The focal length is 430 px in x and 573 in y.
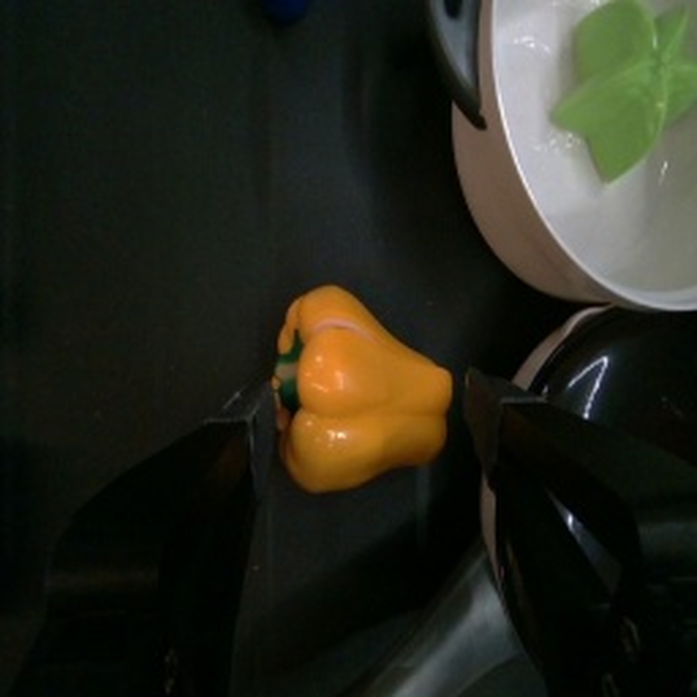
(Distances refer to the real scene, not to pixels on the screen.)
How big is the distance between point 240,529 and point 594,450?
87 millimetres

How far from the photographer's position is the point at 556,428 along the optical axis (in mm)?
100

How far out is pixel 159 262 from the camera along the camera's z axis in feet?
0.583

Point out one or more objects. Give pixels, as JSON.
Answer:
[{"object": "squash", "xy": [363, 393]}]

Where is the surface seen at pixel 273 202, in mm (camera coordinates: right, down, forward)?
(-33, -46, 184)

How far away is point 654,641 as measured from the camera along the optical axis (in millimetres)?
69

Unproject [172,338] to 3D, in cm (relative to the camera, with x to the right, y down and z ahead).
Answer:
(-7.4, -0.2, 17.8)

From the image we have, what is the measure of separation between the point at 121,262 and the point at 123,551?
0.426ft

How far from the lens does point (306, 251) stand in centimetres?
18.4

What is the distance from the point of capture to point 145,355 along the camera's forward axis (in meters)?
0.176

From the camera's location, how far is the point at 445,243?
7.55 inches

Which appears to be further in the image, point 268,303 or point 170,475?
point 268,303

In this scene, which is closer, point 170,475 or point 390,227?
point 170,475

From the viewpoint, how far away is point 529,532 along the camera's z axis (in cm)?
11.1

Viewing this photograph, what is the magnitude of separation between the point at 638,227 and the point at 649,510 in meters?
0.122

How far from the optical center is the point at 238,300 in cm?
18.0

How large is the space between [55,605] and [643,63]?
0.208m

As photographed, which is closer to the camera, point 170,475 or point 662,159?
point 170,475
